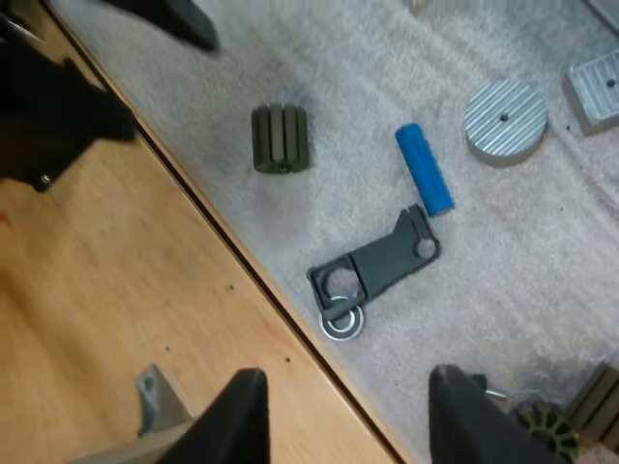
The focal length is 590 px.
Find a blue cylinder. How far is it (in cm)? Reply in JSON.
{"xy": [420, 159], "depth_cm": 39.9}
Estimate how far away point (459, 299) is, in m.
0.395
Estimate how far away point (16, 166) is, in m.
0.474
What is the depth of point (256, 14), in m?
0.467
